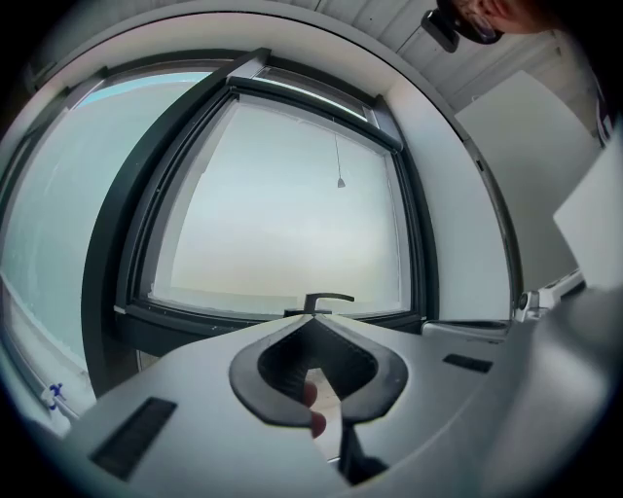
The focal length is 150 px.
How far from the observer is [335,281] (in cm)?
40.9

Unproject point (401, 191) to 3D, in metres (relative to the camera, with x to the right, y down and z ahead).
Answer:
(0.392, -0.242, 0.558)

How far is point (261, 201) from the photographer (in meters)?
0.381

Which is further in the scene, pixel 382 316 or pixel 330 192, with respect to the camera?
pixel 330 192

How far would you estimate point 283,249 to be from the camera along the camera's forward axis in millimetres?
376

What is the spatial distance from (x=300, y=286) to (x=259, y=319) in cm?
12.8

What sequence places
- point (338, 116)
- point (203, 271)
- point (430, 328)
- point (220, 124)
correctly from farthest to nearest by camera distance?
point (338, 116)
point (220, 124)
point (203, 271)
point (430, 328)

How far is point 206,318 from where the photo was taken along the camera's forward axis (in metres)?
0.239

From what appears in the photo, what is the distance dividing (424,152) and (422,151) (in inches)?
0.59

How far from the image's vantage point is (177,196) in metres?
0.290

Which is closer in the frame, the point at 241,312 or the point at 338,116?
the point at 241,312

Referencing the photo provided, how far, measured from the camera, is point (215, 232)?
32.1cm

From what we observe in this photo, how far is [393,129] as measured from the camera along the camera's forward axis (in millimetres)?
663

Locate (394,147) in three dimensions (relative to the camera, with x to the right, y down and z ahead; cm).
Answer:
(40.9, -48.7, 58.2)

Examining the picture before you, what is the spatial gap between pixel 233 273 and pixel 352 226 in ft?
1.259

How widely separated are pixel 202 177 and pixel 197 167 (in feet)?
0.136

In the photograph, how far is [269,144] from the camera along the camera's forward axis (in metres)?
0.432

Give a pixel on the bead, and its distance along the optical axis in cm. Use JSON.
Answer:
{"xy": [340, 183], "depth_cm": 50.4}
